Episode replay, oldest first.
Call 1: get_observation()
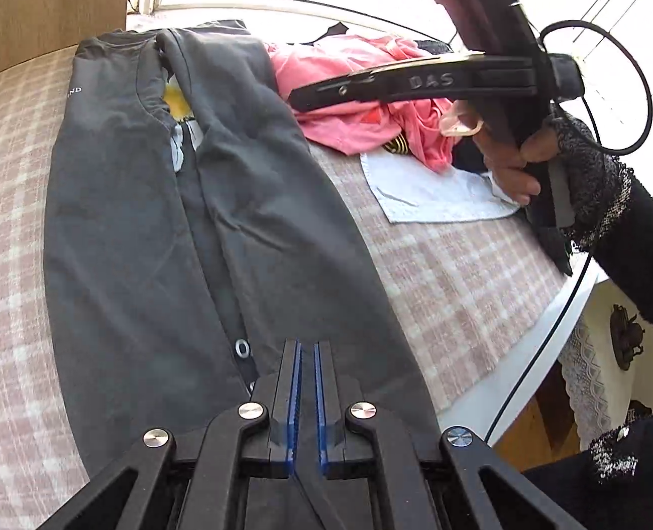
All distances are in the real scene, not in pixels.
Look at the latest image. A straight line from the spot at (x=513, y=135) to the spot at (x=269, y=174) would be 6.9 inches long.
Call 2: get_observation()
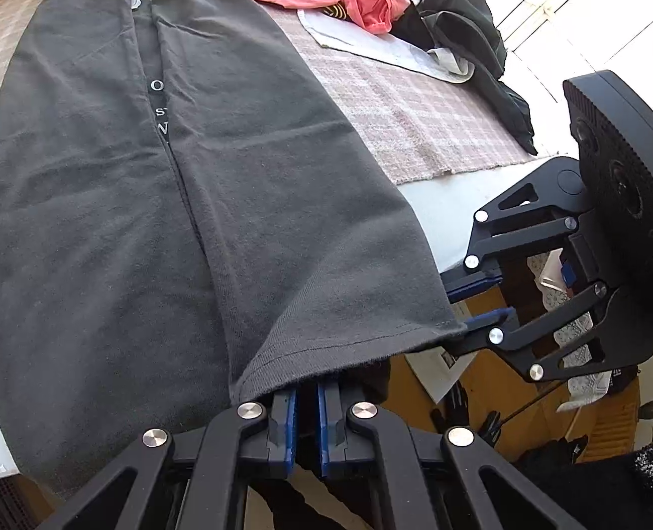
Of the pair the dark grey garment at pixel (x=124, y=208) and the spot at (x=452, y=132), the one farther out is the spot at (x=452, y=132).
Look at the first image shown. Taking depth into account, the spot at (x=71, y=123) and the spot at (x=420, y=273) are 12.7 inches apart.
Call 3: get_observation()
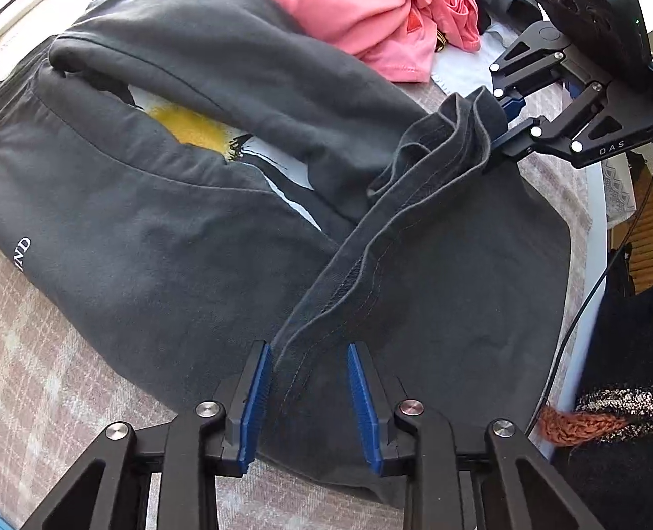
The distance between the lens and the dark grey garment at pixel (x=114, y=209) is 4.8 inches.
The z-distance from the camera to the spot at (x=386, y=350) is 5.7 inches.
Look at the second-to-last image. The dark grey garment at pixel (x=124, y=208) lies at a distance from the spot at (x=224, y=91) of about 4.0 inches.
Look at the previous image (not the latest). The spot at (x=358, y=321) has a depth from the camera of 4.4 inches.
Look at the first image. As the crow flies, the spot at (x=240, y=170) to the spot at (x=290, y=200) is 1.7 inches.
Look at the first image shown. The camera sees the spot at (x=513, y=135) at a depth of 5.6 inches.
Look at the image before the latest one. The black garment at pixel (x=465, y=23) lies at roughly 11.7 inches from the camera.
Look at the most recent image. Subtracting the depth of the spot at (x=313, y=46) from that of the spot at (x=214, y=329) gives -1.2 inches.
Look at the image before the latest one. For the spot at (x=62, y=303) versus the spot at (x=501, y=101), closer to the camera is the spot at (x=62, y=303).
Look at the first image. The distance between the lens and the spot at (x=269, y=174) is 9.0 inches.
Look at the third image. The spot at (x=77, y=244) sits 4.4 inches from the camera.
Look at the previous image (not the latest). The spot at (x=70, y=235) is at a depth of 3.9 inches.
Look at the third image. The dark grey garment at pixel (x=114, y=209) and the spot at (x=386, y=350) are 5.9 inches apart.
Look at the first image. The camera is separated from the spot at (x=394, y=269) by 9.8 inches.
